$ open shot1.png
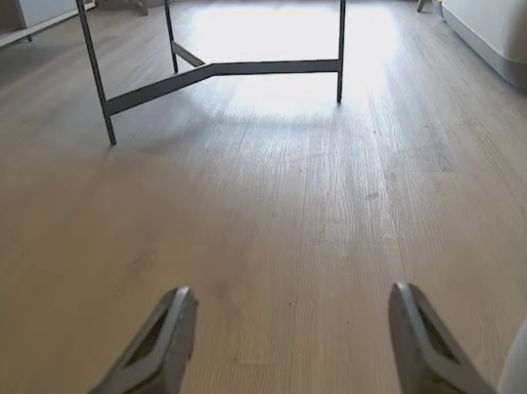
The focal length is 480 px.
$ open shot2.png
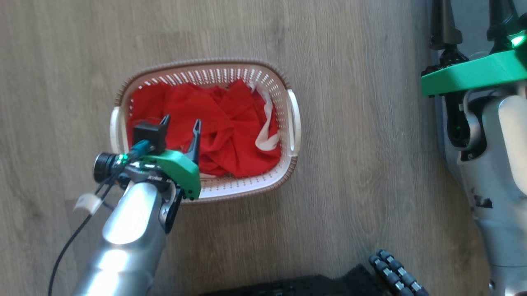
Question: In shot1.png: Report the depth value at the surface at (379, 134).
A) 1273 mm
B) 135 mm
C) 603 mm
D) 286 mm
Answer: A) 1273 mm

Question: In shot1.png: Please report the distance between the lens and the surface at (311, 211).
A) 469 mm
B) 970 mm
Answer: B) 970 mm

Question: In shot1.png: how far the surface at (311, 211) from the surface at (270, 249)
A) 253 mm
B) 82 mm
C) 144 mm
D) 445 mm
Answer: C) 144 mm

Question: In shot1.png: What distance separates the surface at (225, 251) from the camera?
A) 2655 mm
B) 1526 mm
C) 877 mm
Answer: C) 877 mm

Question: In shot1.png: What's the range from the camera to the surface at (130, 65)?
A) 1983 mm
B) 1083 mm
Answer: A) 1983 mm

